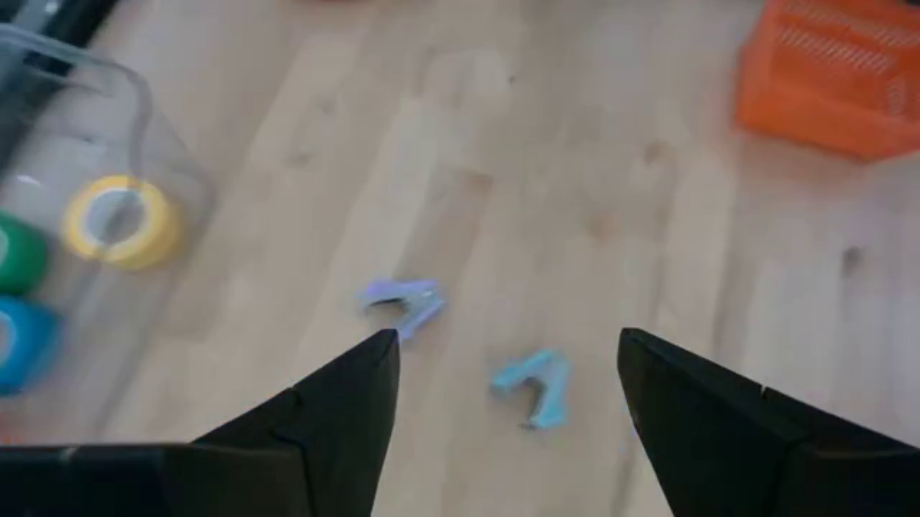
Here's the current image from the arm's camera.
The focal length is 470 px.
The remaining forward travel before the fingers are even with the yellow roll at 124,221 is 20.0 centimeters.
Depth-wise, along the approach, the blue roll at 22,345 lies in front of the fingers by 15.1 centimeters.
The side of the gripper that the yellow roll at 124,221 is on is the left.
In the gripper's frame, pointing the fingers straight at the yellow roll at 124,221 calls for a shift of 23.7 centimeters left and 2.3 centimeters down.
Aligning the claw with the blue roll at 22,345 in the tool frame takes 28.2 centimeters left and 8.9 centimeters down.
